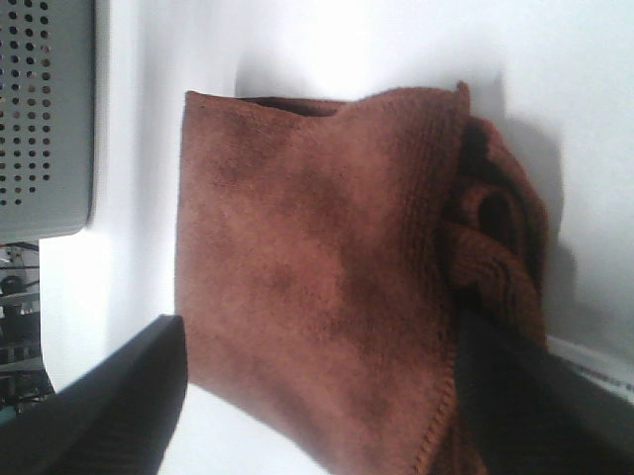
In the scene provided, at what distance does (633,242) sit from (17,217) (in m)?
0.428

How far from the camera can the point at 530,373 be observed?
0.285 ft

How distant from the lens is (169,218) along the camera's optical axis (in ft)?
1.048

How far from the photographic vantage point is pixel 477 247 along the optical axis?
0.123 meters

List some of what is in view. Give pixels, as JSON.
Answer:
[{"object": "towel", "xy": [327, 287]}]

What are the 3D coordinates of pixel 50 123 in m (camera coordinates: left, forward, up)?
(0.212, 0.398, 0.078)

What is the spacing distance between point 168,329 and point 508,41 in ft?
0.390

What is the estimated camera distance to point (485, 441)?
0.342 ft

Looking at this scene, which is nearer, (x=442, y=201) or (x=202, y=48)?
(x=442, y=201)

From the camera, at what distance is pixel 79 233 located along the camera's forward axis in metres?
0.462

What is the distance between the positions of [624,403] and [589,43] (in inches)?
3.54

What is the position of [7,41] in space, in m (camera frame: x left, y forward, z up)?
(0.223, 0.360, 0.129)

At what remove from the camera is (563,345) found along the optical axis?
0.442ft

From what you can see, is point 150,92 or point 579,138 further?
point 150,92

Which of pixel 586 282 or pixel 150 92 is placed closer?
pixel 586 282

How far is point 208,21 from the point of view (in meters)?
0.268

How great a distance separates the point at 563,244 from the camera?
134mm

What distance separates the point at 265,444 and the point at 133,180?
0.695ft
